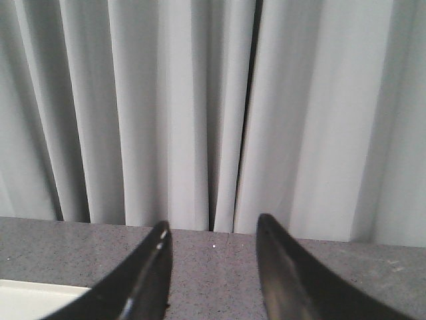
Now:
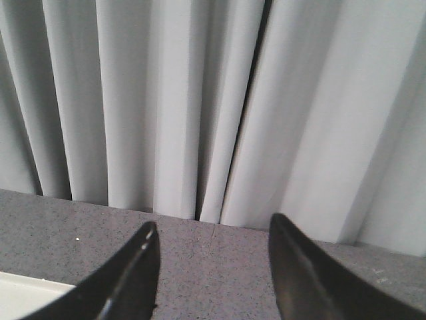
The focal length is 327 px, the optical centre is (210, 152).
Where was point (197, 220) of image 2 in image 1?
[211, 231]
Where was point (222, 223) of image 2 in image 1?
[236, 230]
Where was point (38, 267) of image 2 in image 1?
[63, 278]
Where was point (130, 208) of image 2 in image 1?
[146, 225]
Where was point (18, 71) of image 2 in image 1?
[44, 101]
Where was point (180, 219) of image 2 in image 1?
[195, 231]
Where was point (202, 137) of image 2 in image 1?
[210, 148]
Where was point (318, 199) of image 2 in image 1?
[325, 198]
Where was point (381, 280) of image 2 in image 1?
[396, 269]
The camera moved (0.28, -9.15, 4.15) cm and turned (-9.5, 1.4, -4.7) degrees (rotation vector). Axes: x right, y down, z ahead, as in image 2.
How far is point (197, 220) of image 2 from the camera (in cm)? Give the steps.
In image 1: (211, 231)
Lens distortion: small
Without the rotation = (211, 231) rotated by (9.5, -1.4, 4.7) degrees = (199, 175)
Parallax in y = 175 − 220 = -45 px
Pixels from centre = 175 − 152 = 23 px
Depth = (focal length × move down − pixels from centre × move ahead) / parallax = (327 × (-9.15) − 23 × 4.15) / (-45) = (-2992.05 − 95.45) / (-45) = -3087.5 / (-45) = 68.6 cm
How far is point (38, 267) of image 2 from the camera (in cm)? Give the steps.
In image 1: (63, 278)
Lens distortion: small
Without the rotation = (63, 278) rotated by (9.5, -1.4, 4.7) degrees = (53, 208)
Parallax in y = 208 − 267 = -59 px
Pixels from centre = 208 − 152 = 56 px
Depth = (focal length × move down − pixels from centre × move ahead) / parallax = (327 × (-9.15) − 56 × 4.15) / (-59) = (-2992.05 − 232.4) / (-59) = -3224.45 / (-59) = 54.7 cm
